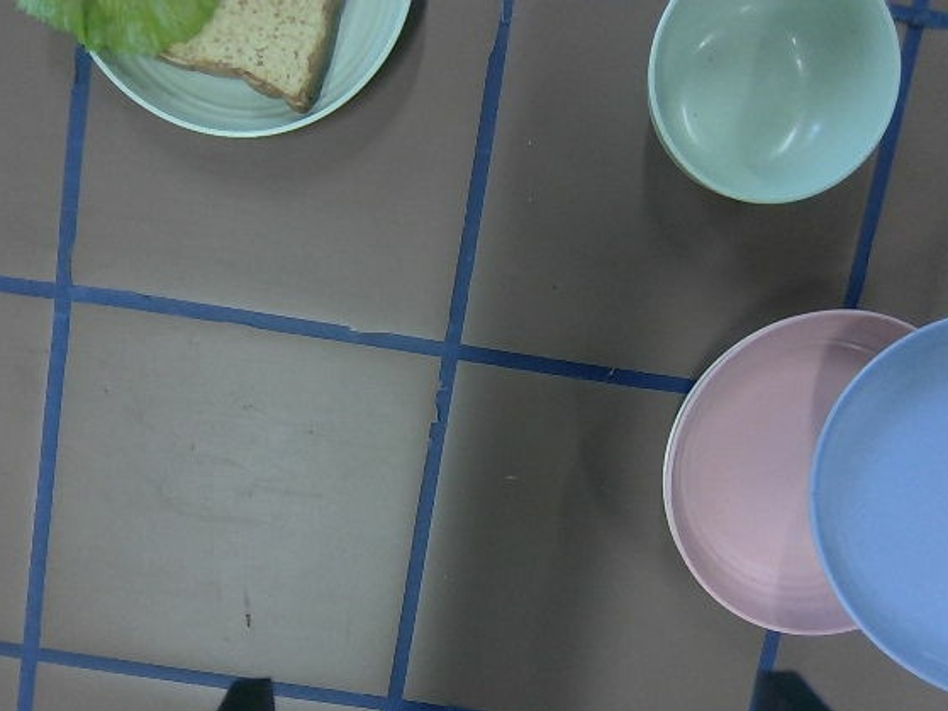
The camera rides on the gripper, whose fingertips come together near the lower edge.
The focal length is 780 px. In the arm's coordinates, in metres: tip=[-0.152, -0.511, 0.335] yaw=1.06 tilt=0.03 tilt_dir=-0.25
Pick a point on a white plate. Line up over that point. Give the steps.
White plate: at (212, 106)
Spot straight below the gripper: (464, 427)
Gap right in the image ≈ -0.147 m
Gap up in the image ≈ 0.196 m
Image right, in the arm's axes = (cos(yaw), sin(yaw)) = (cos(1.06), sin(1.06)) = (0.489, 0.872)
Image up, in the arm's axes = (-sin(yaw), cos(yaw)) = (-0.872, 0.489)
Move = gap right × image right + gap up × image up = -0.147 × (0.489, 0.872) + 0.196 × (-0.872, 0.489) = (-0.243, -0.032) m
Goal = tip + move = (-0.152, -0.511) + (-0.243, -0.032) = (-0.395, -0.543) m
Distance to move = √((-0.243)² + (-0.032)²) = 0.245 m
Already lined up (within 0.02 m)? 0.245 ≥ 0.02, so no
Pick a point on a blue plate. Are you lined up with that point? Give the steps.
Blue plate: at (897, 482)
Spot straight below the gripper: (464, 427)
Gap right in the image ≈ 0.252 m
Gap up in the image ≈ -0.028 m
Image right, in the arm's axes = (cos(yaw), sin(yaw)) = (cos(1.06), sin(1.06)) = (0.489, 0.872)
Image up, in the arm's axes = (-sin(yaw), cos(yaw)) = (-0.872, 0.489)
Move = gap right × image right + gap up × image up = 0.252 × (0.489, 0.872) + (-0.028) × (-0.872, 0.489) = (0.148, 0.206) m
Goal = tip + move = (-0.152, -0.511) + (0.148, 0.206) = (-0.004, -0.305) m
Distance to move = √(0.148² + 0.206²) = 0.254 m
Lined up (within 0.02 m)? 0.254 ≥ 0.02, so no
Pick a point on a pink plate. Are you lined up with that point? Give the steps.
Pink plate: at (747, 425)
Spot straight below the gripper: (464, 427)
Gap right in the image ≈ 0.177 m
Gap up in the image ≈ 0.001 m
Image right, in the arm's axes = (cos(yaw), sin(yaw)) = (cos(1.06), sin(1.06)) = (0.489, 0.872)
Image up, in the arm's axes = (-sin(yaw), cos(yaw)) = (-0.872, 0.489)
Move = gap right × image right + gap up × image up = 0.177 × (0.489, 0.872) + 0.001 × (-0.872, 0.489) = (0.086, 0.155) m
Goal = tip + move = (-0.152, -0.511) + (0.086, 0.155) = (-0.066, -0.356) m
Distance to move = √(0.086² + 0.155²) = 0.177 m
Lined up (within 0.02 m)? 0.177 ≥ 0.02, so no
